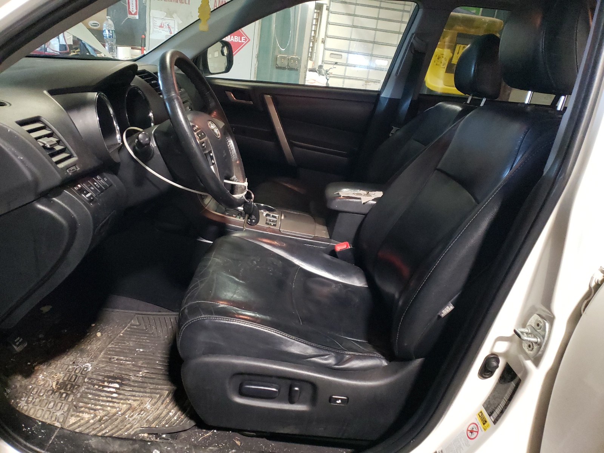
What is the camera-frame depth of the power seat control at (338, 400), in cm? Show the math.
Edge pixels: (328, 399), (348, 401)
True size across the line of sight ≈ 4.1 cm
Apparent size = √((348 − 328)² + (401 − 399)²) = 20 px
Focal length ≈ 450 px
Distance from the camera = focal length × true size / apparent size = 450 × 4.1 / 20 = 92.2 cm
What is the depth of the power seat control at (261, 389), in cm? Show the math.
Edge pixels: (239, 387), (278, 392)
True size across the line of sight ≈ 8.3 cm
Apparent size = √((278 − 239)² + (392 − 387)²) = 39 px
Distance from the camera = focal length × true size / apparent size = 450 × 8.3 / 39 = 95.8 cm
